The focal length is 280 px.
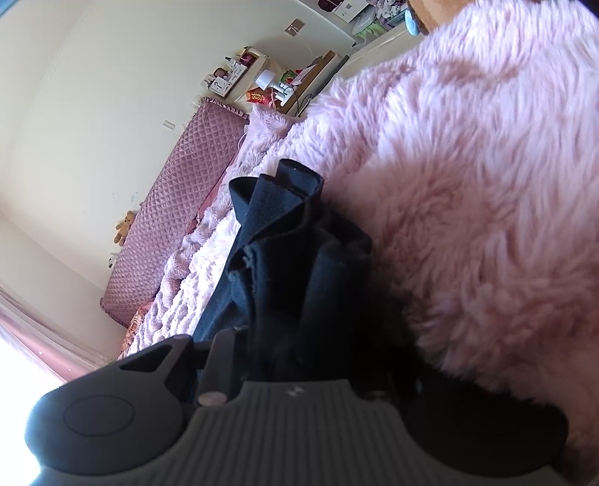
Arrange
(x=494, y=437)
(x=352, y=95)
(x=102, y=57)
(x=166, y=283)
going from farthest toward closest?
(x=102, y=57) > (x=166, y=283) > (x=352, y=95) > (x=494, y=437)

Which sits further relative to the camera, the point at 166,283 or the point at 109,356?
the point at 109,356

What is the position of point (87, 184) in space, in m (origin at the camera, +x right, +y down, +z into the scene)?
(-1.758, -0.579, 1.868)

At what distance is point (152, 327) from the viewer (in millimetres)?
825

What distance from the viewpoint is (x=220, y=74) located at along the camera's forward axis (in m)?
1.687

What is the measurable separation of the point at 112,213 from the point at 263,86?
1.672 m

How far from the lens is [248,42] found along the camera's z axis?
174.0 cm

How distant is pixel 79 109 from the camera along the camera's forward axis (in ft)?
5.287

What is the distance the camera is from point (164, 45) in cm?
160.9

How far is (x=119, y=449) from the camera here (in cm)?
3.5

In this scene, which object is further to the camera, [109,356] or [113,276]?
[113,276]

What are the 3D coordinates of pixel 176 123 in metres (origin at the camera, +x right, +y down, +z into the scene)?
(-0.916, -0.998, 1.893)

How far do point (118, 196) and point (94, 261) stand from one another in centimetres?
65.9

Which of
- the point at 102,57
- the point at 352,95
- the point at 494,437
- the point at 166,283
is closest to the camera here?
the point at 494,437

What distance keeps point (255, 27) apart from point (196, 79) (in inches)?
25.27

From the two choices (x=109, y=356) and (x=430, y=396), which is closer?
(x=430, y=396)

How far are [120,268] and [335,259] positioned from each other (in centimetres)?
238.2

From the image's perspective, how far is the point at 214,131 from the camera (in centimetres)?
172.7

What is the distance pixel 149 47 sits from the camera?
5.198 feet

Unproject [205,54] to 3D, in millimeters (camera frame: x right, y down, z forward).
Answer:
(-695, -1547, 1717)

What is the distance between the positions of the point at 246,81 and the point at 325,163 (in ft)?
6.280

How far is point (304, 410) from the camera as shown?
52 mm

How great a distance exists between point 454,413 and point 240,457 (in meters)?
0.045
